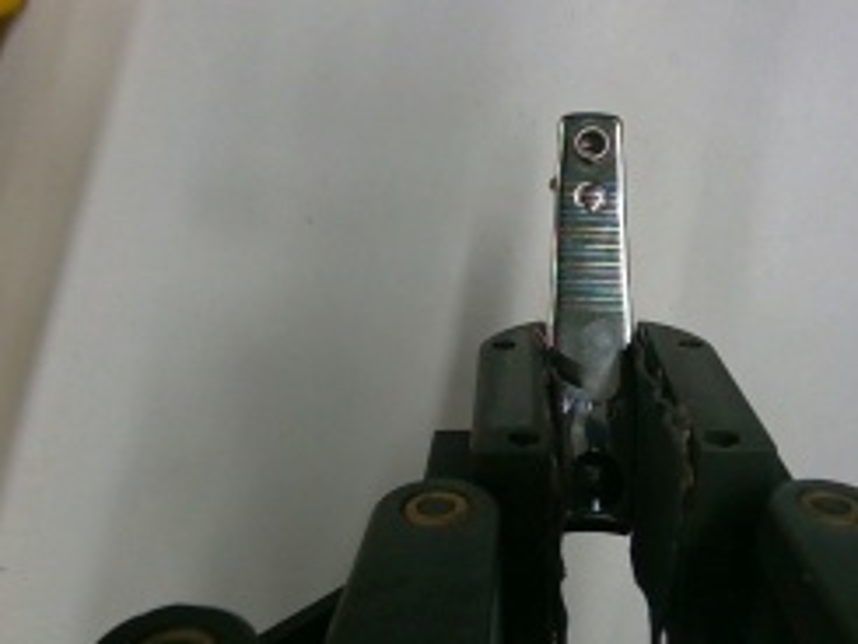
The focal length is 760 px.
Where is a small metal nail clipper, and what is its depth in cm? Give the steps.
Pixel: (590, 239)
Edges: (591, 113), (591, 526)
Size in the image = 526 - 113 = 413 px
Real size ≈ 5.1 cm
Depth = focal length * real size / size in the image = 760 * 5.1 / 413 = 9.4 cm
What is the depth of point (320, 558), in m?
0.16
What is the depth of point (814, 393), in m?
0.15
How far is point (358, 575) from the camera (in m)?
0.06
